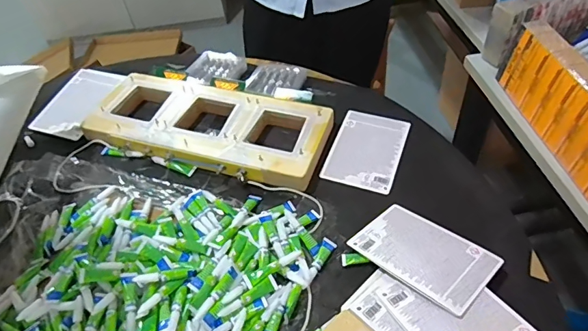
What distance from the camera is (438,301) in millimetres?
513

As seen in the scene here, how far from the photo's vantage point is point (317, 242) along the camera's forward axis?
618mm

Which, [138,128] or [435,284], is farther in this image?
[138,128]

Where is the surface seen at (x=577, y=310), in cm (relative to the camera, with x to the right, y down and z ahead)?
(85.2, 43.4, 130.4)

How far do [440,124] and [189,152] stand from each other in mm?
1419

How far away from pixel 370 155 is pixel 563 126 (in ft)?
0.97

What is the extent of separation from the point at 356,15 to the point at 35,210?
2.545 ft

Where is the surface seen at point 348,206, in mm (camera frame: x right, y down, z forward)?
(83, 62, 660)

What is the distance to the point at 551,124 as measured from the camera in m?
0.68

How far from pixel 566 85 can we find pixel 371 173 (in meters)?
0.32

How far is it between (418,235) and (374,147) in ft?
0.63

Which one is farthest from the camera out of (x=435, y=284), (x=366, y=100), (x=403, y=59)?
(x=403, y=59)

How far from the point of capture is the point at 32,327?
0.55 metres

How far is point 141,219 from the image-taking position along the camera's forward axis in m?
0.65

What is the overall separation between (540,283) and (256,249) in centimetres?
37.5

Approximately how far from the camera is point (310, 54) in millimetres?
1053

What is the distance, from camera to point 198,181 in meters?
0.72

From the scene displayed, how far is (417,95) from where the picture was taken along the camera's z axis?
6.191 feet

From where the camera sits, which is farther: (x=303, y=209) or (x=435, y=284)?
(x=303, y=209)

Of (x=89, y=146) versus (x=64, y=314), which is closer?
(x=64, y=314)

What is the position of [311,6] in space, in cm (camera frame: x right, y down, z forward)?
(3.7, -33.3, 89.6)

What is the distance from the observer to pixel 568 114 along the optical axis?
2.126 ft

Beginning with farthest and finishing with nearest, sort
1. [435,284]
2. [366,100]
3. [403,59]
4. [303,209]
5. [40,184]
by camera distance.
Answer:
1. [403,59]
2. [366,100]
3. [40,184]
4. [303,209]
5. [435,284]
